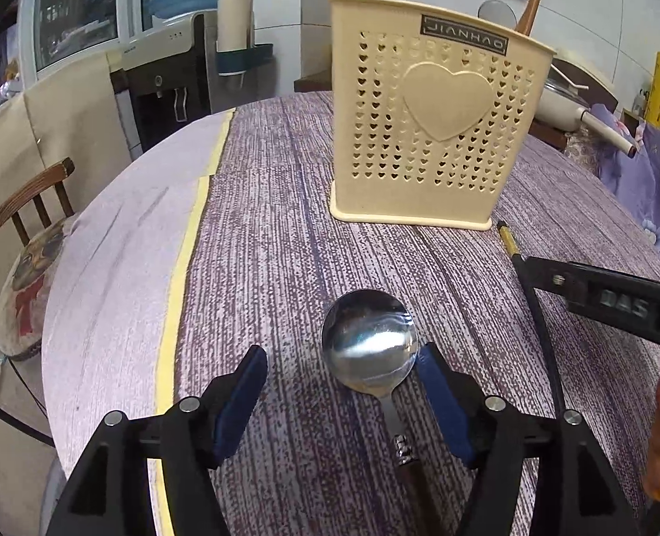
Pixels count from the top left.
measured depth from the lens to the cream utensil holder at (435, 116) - 141 mm
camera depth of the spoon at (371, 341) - 104 mm
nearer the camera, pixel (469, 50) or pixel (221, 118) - Pixel (469, 50)
